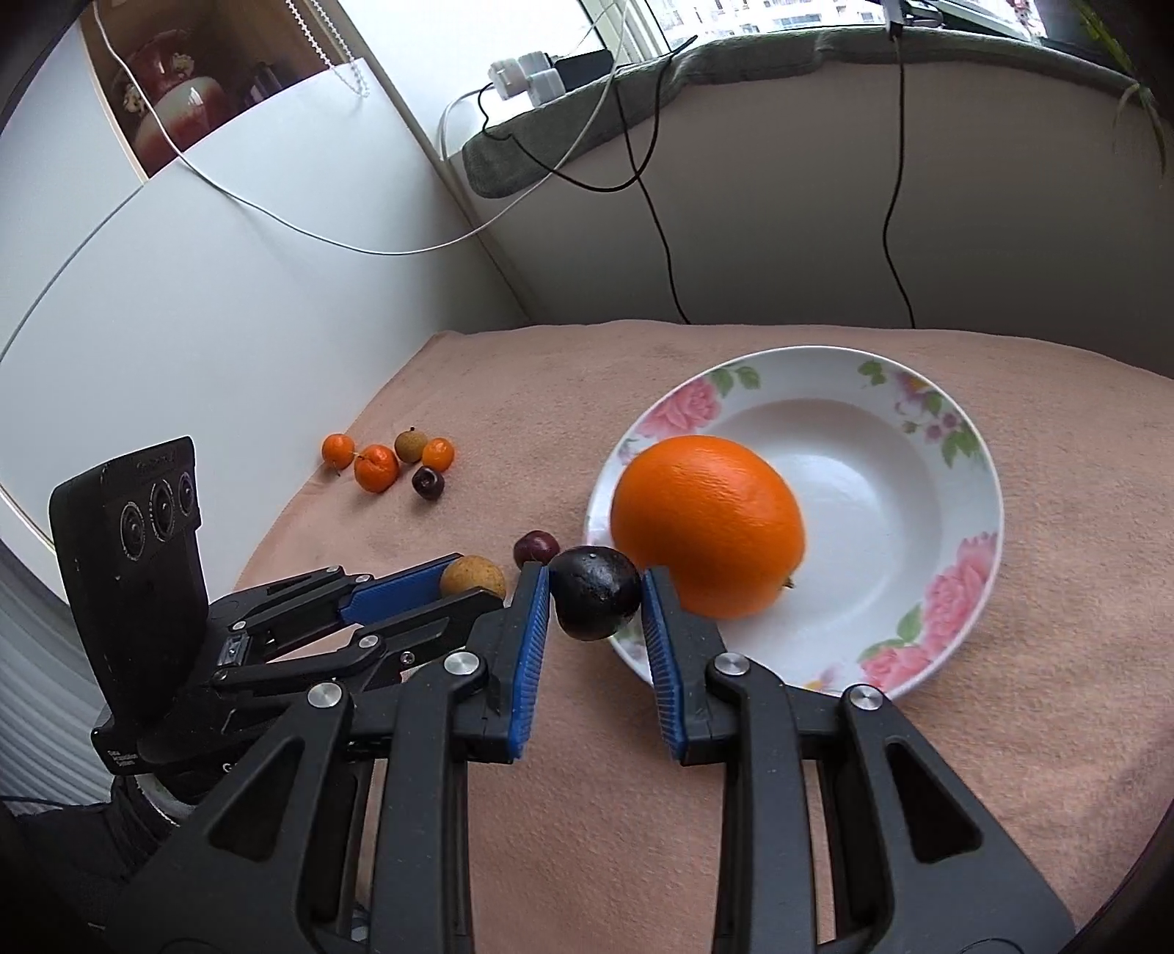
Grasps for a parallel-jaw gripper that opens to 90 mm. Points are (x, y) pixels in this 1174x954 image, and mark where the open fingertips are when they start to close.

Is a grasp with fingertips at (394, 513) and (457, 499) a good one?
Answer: No

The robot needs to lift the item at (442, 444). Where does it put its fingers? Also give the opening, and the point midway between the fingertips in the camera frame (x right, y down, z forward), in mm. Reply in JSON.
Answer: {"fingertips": [[412, 520], [455, 429]], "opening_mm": 88, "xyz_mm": [-118, 6, 330]}

